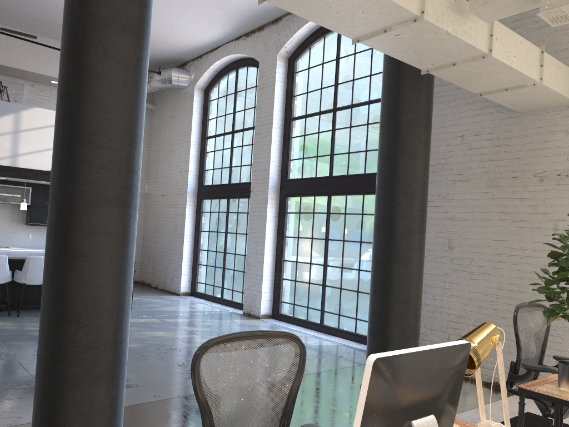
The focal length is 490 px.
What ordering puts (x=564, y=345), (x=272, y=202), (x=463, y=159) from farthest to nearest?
(x=272, y=202)
(x=463, y=159)
(x=564, y=345)

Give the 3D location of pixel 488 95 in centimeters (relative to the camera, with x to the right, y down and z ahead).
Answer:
(200, -123, 483)

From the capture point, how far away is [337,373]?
217 inches

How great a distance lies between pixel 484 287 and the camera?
18.2 feet

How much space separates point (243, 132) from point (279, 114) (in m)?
1.40

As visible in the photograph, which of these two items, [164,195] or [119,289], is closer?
[119,289]

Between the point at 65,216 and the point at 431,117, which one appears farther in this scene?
the point at 431,117

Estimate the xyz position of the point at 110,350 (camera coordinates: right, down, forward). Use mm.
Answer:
(-1043, 774, 2950)

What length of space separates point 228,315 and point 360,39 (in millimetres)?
6262

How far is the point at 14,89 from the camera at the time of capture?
10905 millimetres

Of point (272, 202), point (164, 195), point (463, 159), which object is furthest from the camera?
point (164, 195)

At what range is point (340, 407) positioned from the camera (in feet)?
14.5

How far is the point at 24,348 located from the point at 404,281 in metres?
4.41

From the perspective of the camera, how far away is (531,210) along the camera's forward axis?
5.20 metres

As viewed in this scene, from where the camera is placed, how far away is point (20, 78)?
10.9 m

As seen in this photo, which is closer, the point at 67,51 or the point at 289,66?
the point at 67,51

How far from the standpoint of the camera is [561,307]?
271 cm

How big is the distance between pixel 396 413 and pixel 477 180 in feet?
15.9

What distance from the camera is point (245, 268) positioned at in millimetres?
9729

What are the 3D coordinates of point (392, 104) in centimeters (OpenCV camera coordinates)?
(108, -117, 493)

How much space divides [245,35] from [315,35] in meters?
1.84

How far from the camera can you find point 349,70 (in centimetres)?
786

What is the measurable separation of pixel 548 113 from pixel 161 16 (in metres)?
6.98
